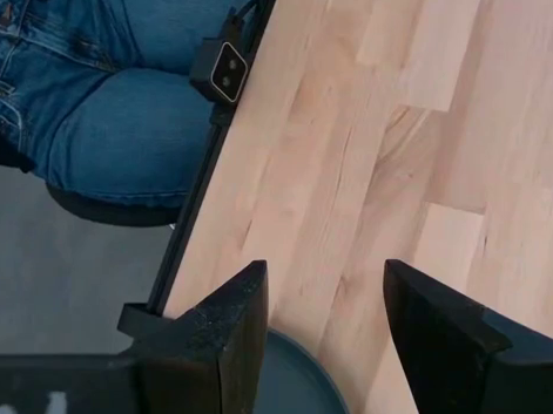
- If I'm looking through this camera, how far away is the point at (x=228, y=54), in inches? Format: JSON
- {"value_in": 13.7}
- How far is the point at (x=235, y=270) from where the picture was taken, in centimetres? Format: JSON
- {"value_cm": 34.3}
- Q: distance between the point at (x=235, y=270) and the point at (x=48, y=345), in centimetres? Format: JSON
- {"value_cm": 120.3}
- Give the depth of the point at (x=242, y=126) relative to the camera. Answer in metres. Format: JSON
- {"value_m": 0.374}
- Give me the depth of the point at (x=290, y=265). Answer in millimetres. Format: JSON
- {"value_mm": 327}
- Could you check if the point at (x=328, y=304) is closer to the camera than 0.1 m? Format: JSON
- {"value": false}
